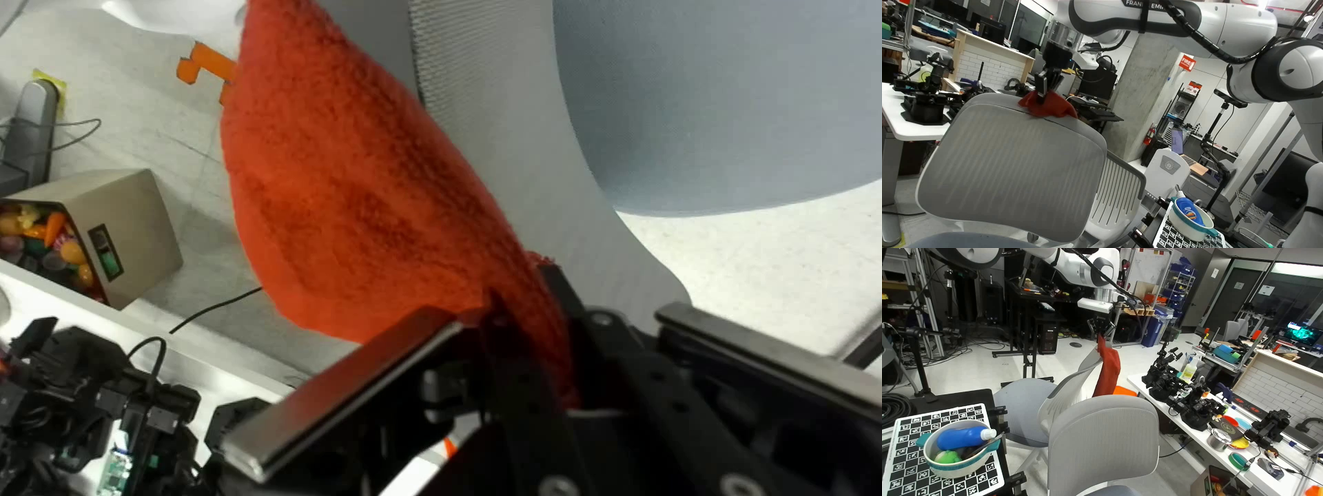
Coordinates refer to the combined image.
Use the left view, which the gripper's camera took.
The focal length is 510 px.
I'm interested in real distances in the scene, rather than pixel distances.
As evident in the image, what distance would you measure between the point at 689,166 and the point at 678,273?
698 millimetres

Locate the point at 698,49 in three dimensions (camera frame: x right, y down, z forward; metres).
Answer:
(0.281, -0.217, 0.550)

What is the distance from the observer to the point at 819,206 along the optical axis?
1.14 metres

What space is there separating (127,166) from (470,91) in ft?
4.26

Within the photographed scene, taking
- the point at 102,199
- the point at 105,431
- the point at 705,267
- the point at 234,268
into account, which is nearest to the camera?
the point at 105,431

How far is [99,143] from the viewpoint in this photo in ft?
4.07

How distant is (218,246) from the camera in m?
1.31

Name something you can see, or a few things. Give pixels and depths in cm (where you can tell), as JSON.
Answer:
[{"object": "backrest", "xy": [503, 132]}, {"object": "towel", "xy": [358, 199]}, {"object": "seat", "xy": [716, 104], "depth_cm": 56.6}]

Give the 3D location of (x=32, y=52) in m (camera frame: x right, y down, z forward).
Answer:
(-0.941, -0.453, 1.171)

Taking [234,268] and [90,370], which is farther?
[234,268]

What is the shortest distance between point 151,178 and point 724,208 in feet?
4.06

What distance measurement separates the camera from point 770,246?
1.18 metres

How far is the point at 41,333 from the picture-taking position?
0.58 meters

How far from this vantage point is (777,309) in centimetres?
123.7

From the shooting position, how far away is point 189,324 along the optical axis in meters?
1.40

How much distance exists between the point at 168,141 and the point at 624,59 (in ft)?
3.54

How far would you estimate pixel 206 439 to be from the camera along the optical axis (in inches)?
27.96

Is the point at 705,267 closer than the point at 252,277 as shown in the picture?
Yes
